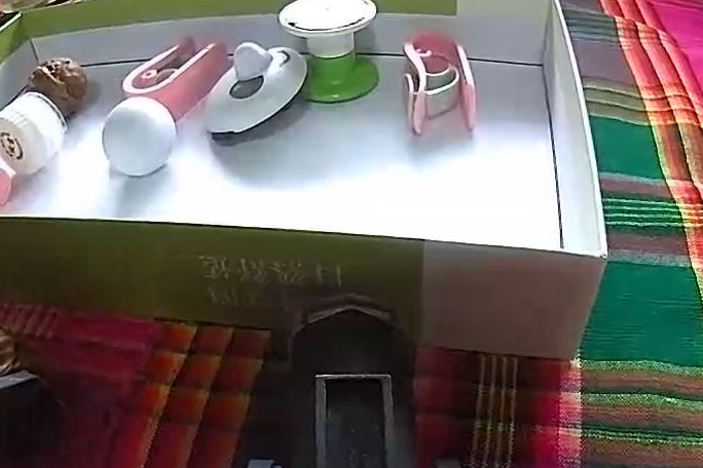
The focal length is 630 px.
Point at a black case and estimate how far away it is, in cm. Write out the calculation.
Position in the image: (353, 455)
Edges: (283, 460), (414, 455)
Apparent span = sqrt((414 - 283)^2 + (460 - 455)^2) = 131 px
True span ≈ 2.4 cm
Distance from the camera = focal length * true span / apparent span = 630 * 2.4 / 131 = 11.5 cm
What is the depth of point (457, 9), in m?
0.219
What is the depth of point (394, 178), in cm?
19.2
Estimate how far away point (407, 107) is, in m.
0.198
